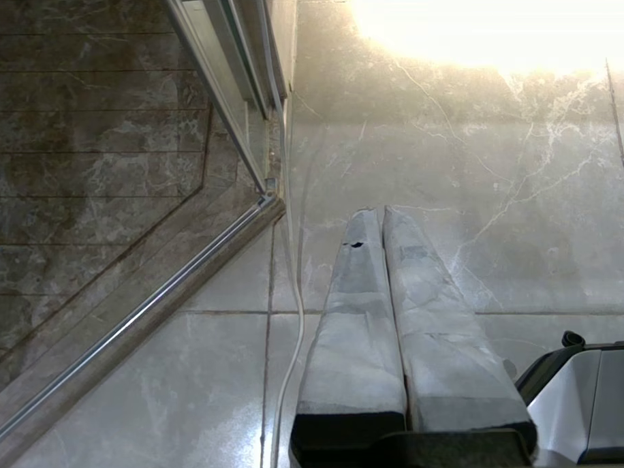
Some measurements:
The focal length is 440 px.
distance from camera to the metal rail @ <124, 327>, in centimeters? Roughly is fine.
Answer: About 62cm.
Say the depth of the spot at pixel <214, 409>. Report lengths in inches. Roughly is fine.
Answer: About 24in from the camera.
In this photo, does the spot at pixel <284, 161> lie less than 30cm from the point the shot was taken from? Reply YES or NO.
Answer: NO
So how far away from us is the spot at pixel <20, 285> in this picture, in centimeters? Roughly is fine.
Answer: It's roughly 65cm from the lens.
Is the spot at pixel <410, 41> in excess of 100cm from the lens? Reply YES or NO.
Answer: NO
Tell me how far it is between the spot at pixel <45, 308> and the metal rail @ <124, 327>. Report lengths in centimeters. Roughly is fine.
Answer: I'd say 12cm.
